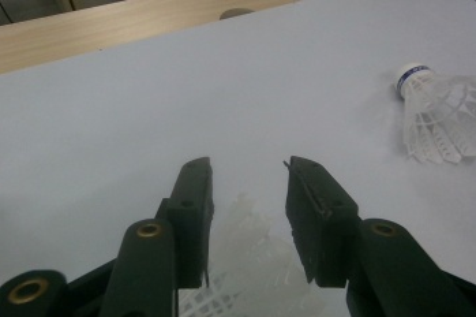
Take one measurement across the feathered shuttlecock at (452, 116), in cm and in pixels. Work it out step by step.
Physical span ≈ 5.8 cm
Opposite edges: (452, 77), (452, 161)
Apparent span = 161 - 77 = 84 px
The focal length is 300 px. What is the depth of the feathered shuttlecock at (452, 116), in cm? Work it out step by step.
Distance = focal length × physical span / apparent span = 300 × 5.8 / 84 = 20.7 cm
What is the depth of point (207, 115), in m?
0.215
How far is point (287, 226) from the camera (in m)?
0.173
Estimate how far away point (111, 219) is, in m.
0.168
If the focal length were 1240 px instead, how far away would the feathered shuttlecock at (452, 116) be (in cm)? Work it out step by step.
Distance = focal length × physical span / apparent span = 1240 × 5.8 / 84 = 85.6 cm
